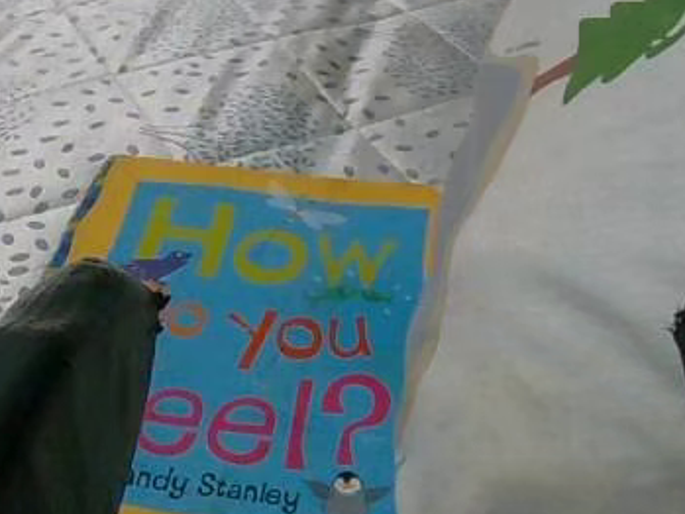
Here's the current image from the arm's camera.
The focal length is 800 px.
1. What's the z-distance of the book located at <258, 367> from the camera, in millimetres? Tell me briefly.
Maybe 300 millimeters.
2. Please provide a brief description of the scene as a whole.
A colourful children's book with a blue cover and a yellow border lies on pale, quilted fabric with a dark speckled pattern. To its right is a white surface printed with a green leafy shape. Dark gripper parts are visible at the left and right edges.
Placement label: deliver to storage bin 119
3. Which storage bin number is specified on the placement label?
The label specifies storage bin 119.
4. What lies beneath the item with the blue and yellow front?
A patterned, quilted fabric.
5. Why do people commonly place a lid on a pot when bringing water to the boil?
A lid retains heat, so the water boils more quickly.
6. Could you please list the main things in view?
A book, patterned quilted fabric, a white printed surface and dark gripper parts.
